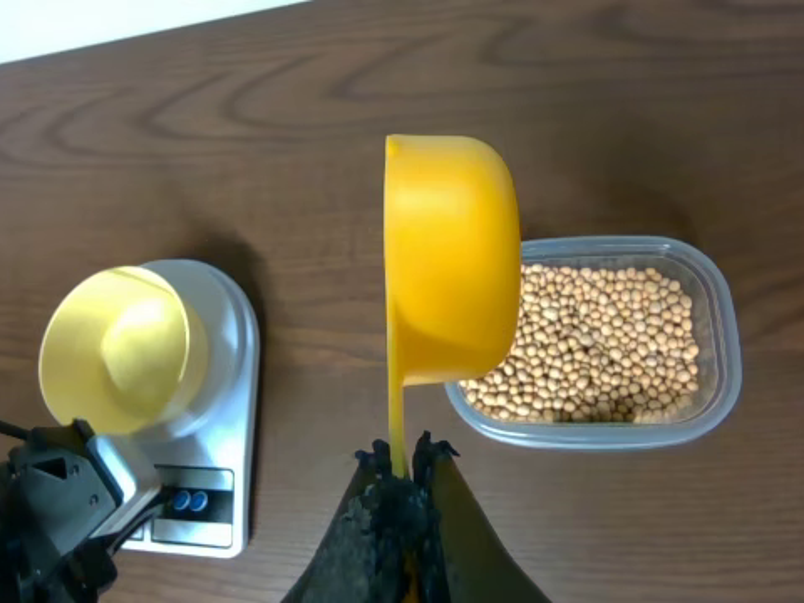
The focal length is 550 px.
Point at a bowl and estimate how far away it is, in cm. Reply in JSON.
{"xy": [119, 349], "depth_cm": 41.5}
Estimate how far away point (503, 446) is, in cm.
37.0
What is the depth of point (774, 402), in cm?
33.9
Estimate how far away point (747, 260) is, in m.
0.365
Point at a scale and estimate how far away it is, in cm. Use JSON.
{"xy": [230, 402], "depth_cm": 39.9}
